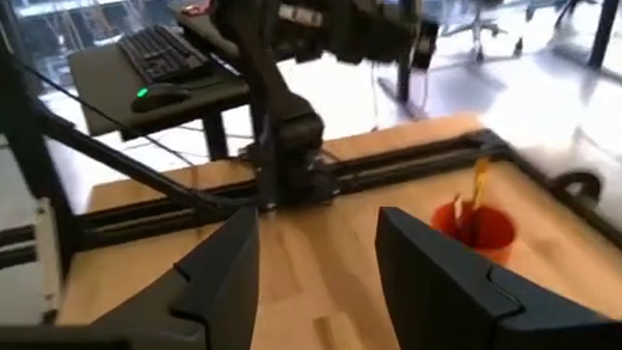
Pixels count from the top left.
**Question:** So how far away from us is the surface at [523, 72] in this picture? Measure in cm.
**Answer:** 322.6 centimetres

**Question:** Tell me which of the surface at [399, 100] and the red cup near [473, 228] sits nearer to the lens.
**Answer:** the red cup near [473, 228]

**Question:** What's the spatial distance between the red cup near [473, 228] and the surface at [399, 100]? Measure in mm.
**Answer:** 2471 millimetres

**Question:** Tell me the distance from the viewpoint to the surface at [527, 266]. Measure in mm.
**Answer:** 604 millimetres

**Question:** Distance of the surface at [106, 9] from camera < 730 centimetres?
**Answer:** yes

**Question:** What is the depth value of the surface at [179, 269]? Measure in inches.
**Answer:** 2.8 inches

